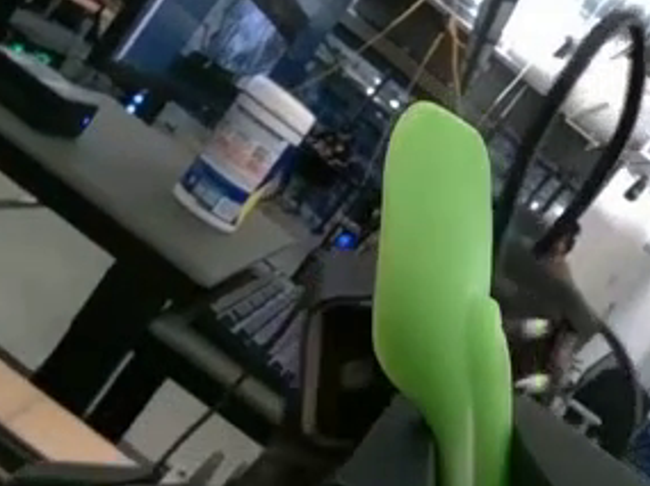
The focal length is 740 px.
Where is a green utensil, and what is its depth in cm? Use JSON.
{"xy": [443, 357], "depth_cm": 9.4}
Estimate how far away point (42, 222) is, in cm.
345.6
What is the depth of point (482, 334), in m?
0.096
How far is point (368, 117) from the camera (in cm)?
498.0
